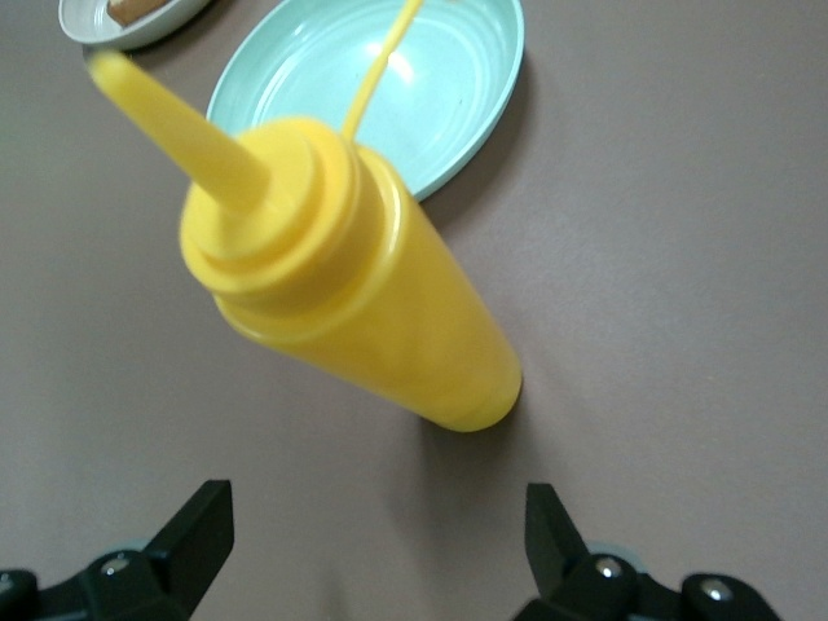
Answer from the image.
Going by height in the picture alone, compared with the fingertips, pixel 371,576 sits lower.
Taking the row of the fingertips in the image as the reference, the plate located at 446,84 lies above it.
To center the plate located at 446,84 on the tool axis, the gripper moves 2.9 centimeters right and 17.4 centimeters up.
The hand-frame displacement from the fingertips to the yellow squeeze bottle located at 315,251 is 0.7 centimeters left, 7.9 centimeters up and 7.1 centimeters back.
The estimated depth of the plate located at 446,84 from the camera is 28.3 centimeters.
